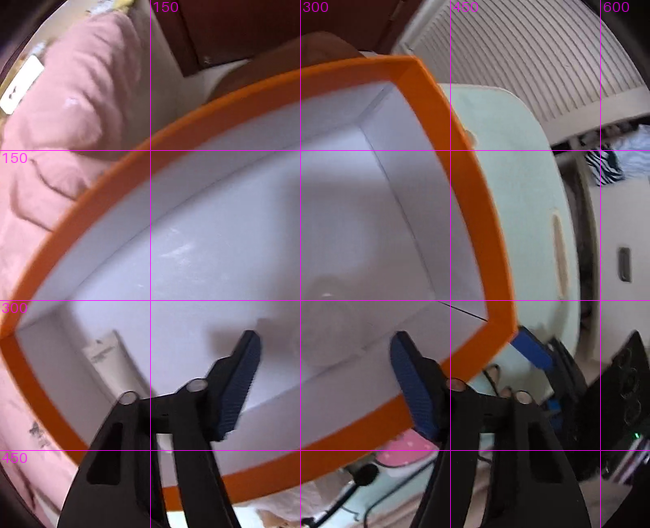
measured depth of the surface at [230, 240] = 126mm
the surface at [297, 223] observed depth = 133mm
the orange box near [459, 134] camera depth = 74mm
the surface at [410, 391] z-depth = 85mm
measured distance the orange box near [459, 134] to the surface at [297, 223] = 91mm
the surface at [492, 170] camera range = 159mm
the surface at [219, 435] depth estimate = 62mm
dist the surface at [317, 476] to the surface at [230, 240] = 121mm
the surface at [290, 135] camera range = 108mm
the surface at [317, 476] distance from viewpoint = 76mm
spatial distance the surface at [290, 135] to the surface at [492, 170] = 165mm
